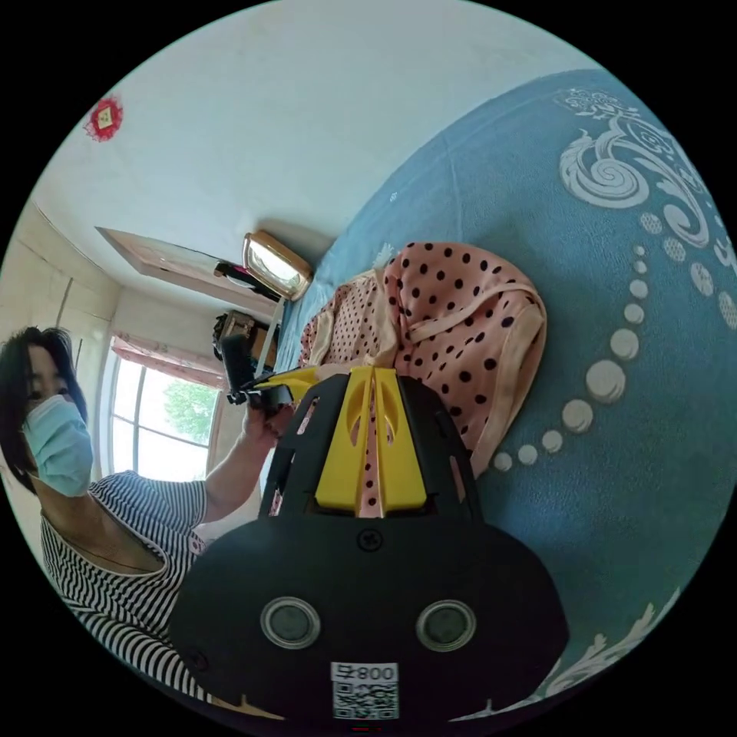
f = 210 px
The point at 533,315 lies at roughly 0.10 m from the camera.
Between the point at 281,270 and the point at 259,315, the lens is nearest to the point at 281,270.
Given the point at 461,536 and the point at 183,401, the farther one from the lens is the point at 183,401.
